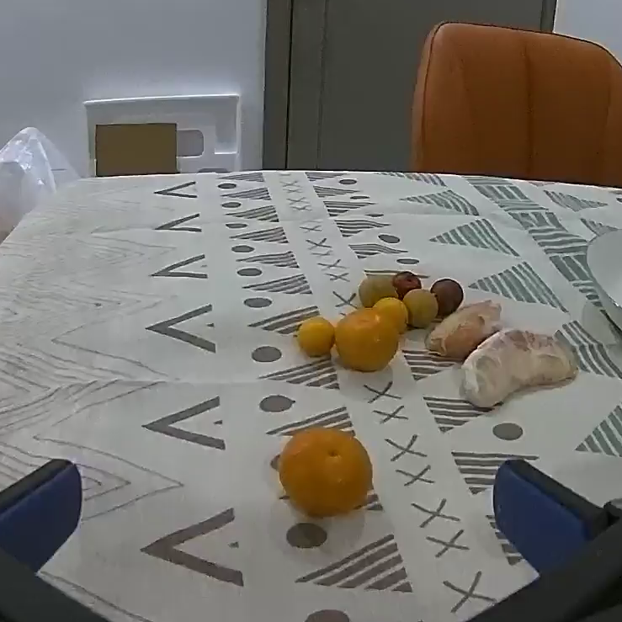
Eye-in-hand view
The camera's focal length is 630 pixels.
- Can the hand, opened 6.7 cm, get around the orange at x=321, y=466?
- yes
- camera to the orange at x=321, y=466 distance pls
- around 10.7 in
